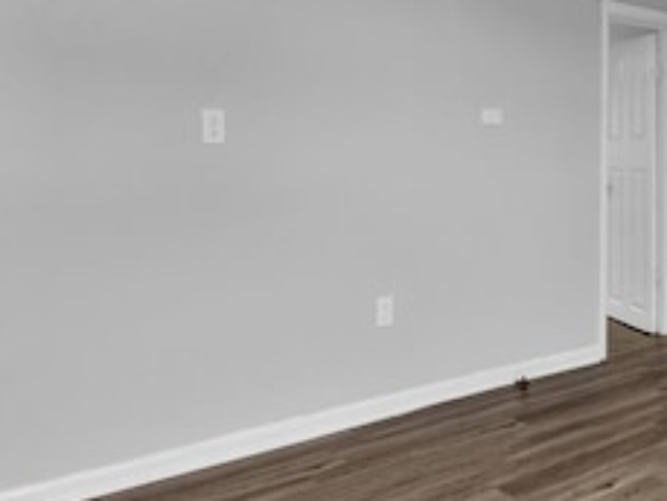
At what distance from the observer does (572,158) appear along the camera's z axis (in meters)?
3.91

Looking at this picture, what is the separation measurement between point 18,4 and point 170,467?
66.8 inches

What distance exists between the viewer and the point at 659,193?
4.49m

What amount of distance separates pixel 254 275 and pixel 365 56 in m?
1.03

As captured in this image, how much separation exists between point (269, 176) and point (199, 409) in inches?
36.0

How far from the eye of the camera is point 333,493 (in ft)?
9.14

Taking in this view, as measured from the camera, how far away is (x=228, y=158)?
9.87 feet

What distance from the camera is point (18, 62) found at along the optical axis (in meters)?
2.63

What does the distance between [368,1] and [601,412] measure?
2128 millimetres

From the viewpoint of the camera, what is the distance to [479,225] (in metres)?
3.65

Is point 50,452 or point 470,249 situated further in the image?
point 470,249

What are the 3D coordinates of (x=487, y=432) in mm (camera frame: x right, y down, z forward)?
(682, 759, 3221)

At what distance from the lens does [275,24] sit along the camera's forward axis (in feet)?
9.91

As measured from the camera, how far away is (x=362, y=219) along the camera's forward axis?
3322 mm

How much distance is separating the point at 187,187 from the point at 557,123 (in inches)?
78.0

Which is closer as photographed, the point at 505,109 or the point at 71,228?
the point at 71,228

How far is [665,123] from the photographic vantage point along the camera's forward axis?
439 cm

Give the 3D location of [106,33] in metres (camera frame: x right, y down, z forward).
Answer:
(-0.76, -0.77, 2.74)

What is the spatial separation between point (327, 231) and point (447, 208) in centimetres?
64

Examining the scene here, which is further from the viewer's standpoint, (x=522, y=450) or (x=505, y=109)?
(x=505, y=109)

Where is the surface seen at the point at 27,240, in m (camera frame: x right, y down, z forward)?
(-0.95, -0.06, 2.72)
